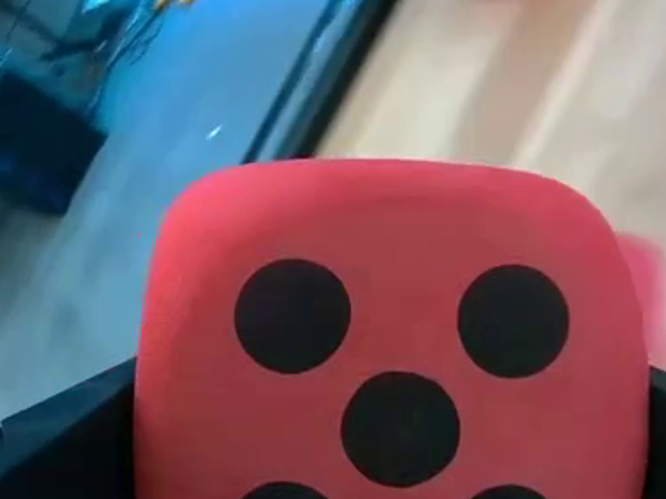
point (251, 84) camera range = 2.04 m.
farther from viewpoint point (102, 117) vs point (122, 338) = Point (102, 117).
true distance the red die at (394, 372) to point (219, 260) = 0.03 m.
the red die at (394, 372) camera distance = 0.08 m.
depth to point (99, 136) = 2.55 m.
